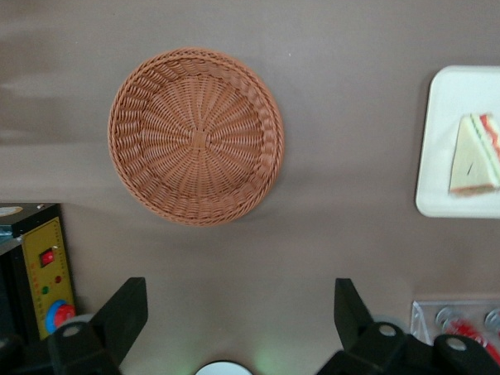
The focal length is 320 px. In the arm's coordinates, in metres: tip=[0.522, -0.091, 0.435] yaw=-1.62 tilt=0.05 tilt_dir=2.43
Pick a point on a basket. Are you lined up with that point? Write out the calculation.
Basket: pixel (195, 127)
Where the gripper would land: (266, 163)
Offset right in the image: about -0.123 m
Offset up in the image: about 0.062 m
Image right, in the arm's axes = (cos(yaw), sin(yaw)) = (cos(-1.62), sin(-1.62)) = (-0.049, -0.999)
Image up, in the arm's axes = (-sin(yaw), cos(yaw)) = (0.999, -0.049)
Move = offset right * image right + offset up * image up = -0.123 * (-0.049, -0.999) + 0.062 * (0.999, -0.049) = (0.068, 0.120) m
New position = tip + move = (0.522, -0.091) + (0.068, 0.120) = (0.590, 0.029) m
Distance to move = sqrt(0.068^2 + 0.120^2) = 0.138 m
Lined up (within 0.02 m)? 0.138 >= 0.02, so no
